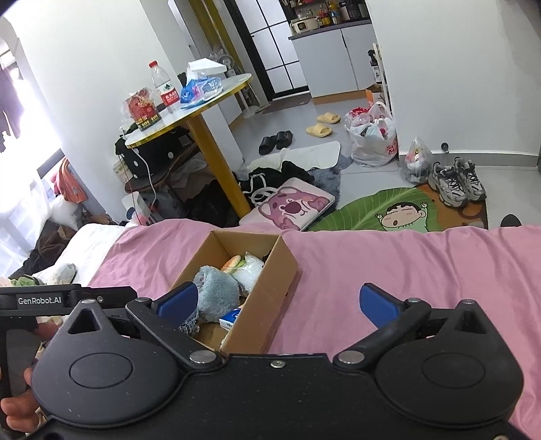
Query: What depth does the camera see the surface at x=400, y=103 at? (in mm) Format: JSON
Result: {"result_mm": 1023}
Query: What's the camera depth reading for the surface at x=152, y=37? (in mm) Format: JSON
Result: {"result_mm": 1039}
Query: Camera distance of the surface at x=292, y=91? (in mm) Format: JSON
Result: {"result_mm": 2739}
